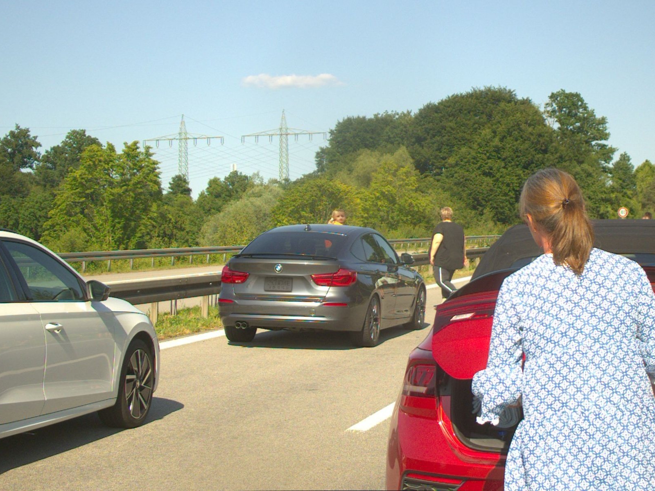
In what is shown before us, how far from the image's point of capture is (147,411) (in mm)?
10222

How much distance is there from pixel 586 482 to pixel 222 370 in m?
10.5

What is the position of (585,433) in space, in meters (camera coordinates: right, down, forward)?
(0.70, 0.51, 3.83)

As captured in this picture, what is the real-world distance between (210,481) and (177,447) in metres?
1.19

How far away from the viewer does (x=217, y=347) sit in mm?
16553

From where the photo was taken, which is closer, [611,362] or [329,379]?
[611,362]

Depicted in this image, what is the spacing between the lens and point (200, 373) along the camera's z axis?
13.8m

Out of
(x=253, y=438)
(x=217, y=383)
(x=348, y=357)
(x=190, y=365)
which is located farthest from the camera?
(x=348, y=357)

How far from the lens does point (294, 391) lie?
1256 cm

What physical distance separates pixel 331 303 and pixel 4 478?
8068 mm

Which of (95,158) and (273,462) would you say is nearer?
(273,462)

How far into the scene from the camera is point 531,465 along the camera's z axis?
400 centimetres

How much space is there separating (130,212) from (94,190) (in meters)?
2.30

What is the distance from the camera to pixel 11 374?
319 inches

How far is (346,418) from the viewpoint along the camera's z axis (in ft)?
35.6

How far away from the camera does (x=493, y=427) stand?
157 inches

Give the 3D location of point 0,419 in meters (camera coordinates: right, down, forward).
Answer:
(-1.87, 0.99, 8.07)

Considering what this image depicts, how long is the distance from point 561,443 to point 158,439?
20.5 feet

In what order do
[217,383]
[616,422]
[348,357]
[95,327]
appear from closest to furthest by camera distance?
[616,422], [95,327], [217,383], [348,357]

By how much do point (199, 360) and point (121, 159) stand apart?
195 ft

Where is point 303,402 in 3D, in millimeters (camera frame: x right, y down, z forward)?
(-197, 1314, 11853)

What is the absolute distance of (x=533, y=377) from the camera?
4.02 m
